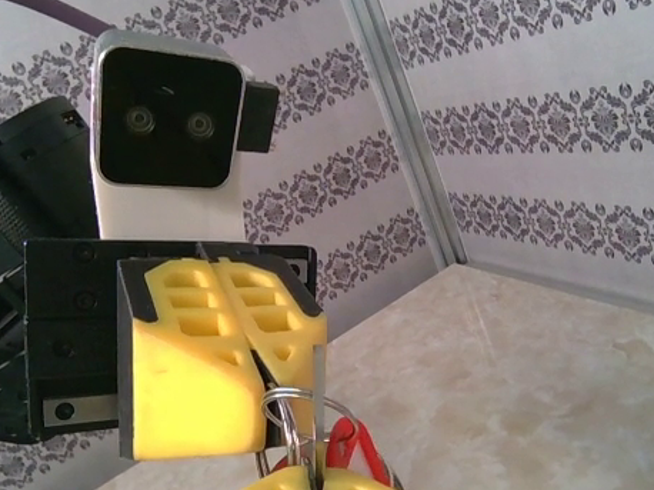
Operator: Compared with the point at [504, 40], is the point at [97, 383] farther from the camera?
Robot: No.
Operator: Report the depth value at the point at [22, 463]. (in cm)
Robot: 72 centimeters.
Operator: The point at [544, 236] and the point at [536, 355]: which of them is farther from the lens?
Robot: The point at [544, 236].
Operator: How far away from the viewer does the point at [7, 105] sit? (in cm)
Robot: 67 centimeters.
